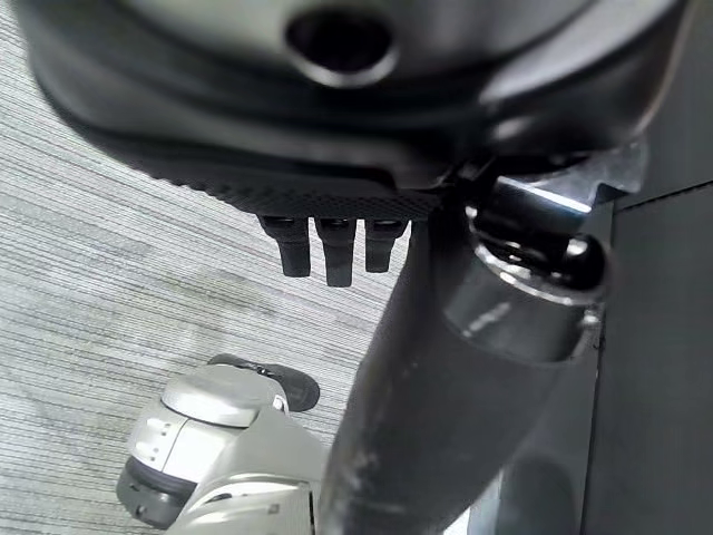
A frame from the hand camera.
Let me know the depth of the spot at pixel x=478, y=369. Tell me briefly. That's 65 mm.
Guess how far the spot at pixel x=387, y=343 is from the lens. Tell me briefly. It's about 80 mm away.
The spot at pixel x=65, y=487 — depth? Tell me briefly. The camera is 446 mm from the spot at pixel x=65, y=487.
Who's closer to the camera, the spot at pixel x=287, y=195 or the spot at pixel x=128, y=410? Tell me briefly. Looks like the spot at pixel x=287, y=195.
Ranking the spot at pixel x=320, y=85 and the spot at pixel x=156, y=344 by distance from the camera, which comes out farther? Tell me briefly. The spot at pixel x=156, y=344 sits farther back.
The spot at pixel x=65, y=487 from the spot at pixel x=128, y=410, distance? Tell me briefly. I get 116 mm.
